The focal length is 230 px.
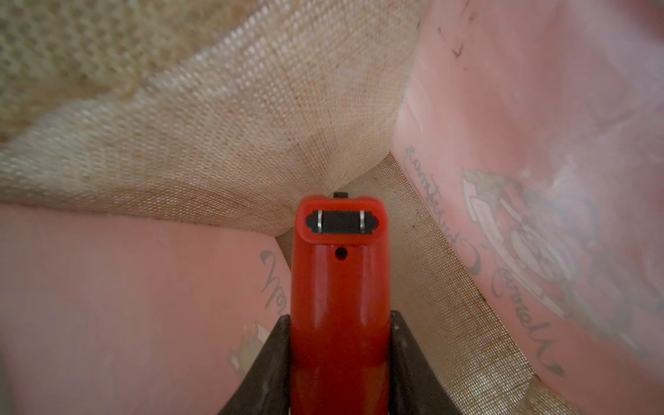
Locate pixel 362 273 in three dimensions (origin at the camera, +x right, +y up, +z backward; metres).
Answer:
(0.008, -0.021, -0.069)

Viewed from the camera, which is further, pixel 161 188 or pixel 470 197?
pixel 470 197

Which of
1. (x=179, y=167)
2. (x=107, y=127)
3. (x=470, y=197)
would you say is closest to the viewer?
(x=107, y=127)

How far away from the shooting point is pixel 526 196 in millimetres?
111

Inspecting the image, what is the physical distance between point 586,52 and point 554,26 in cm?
1.2

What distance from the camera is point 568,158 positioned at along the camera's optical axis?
0.086 meters

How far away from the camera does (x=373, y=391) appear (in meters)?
0.071

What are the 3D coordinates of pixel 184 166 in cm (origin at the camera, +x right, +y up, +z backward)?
(-5.7, 1.1, -8.7)

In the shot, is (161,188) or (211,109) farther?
(161,188)

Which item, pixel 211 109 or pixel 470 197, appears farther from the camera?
pixel 470 197

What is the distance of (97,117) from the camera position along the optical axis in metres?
0.062

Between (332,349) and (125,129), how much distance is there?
0.278ft

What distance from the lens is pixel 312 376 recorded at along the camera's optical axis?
0.227ft

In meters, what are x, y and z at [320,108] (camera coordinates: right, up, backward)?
(-0.006, 0.034, -0.092)

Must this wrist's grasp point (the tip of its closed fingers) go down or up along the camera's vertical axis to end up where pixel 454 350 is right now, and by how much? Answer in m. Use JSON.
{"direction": "down", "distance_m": 0.086}

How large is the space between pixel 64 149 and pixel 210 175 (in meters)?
0.040

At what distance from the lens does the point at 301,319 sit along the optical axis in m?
0.070

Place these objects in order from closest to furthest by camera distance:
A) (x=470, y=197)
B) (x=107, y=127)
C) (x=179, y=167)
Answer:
1. (x=107, y=127)
2. (x=179, y=167)
3. (x=470, y=197)

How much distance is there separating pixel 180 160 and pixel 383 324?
87mm

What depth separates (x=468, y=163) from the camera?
0.131m

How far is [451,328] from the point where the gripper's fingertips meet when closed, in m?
0.187

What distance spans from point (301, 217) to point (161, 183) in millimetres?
62

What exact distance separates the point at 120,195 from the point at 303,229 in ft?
0.240

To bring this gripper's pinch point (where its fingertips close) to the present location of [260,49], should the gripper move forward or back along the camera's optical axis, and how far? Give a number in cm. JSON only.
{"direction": "back", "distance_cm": 3.2}

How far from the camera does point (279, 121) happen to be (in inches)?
3.39

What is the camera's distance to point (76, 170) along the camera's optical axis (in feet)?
0.230

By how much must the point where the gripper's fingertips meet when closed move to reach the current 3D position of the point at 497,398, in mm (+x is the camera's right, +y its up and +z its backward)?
(146, -117, -112)
